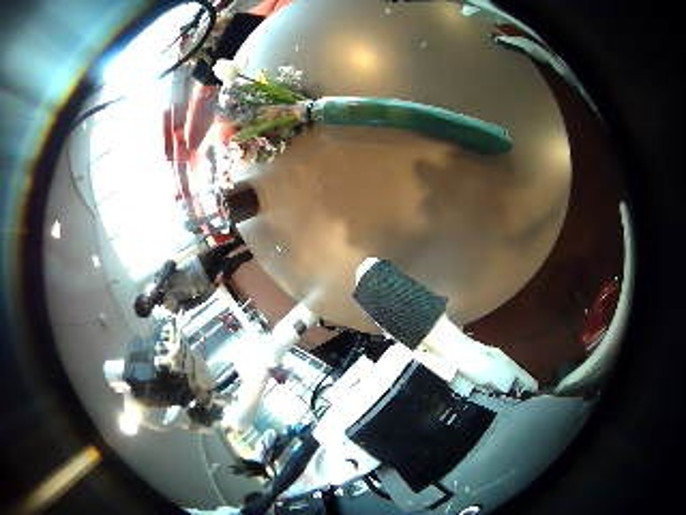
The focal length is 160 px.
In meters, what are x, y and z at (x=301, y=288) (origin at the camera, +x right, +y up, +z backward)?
(-0.120, -0.113, -0.512)

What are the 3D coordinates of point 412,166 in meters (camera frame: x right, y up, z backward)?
(0.096, 0.113, -0.182)

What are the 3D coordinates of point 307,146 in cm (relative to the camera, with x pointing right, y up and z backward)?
(-5.4, 18.8, -25.2)

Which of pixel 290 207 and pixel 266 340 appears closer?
pixel 290 207

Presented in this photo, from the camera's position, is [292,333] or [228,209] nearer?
[228,209]

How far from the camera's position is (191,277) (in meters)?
1.111

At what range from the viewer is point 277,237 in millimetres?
445

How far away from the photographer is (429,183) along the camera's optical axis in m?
0.181

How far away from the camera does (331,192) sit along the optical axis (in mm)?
274

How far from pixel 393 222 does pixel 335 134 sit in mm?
163

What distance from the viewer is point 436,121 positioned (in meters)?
0.116

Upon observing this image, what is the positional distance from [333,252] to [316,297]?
0.664ft

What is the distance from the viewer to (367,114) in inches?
5.97

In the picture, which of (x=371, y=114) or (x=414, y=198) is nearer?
(x=371, y=114)

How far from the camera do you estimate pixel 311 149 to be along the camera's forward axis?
250mm

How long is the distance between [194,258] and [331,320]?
4.747ft

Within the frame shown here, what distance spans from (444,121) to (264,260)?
0.620 metres

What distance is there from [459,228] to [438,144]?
0.110m

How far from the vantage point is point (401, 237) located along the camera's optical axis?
0.789 feet

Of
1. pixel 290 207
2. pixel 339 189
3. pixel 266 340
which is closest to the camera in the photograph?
pixel 339 189

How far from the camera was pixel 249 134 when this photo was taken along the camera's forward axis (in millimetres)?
191

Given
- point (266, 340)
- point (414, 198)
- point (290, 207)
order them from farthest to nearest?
point (266, 340)
point (290, 207)
point (414, 198)

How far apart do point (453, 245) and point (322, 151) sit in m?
0.250
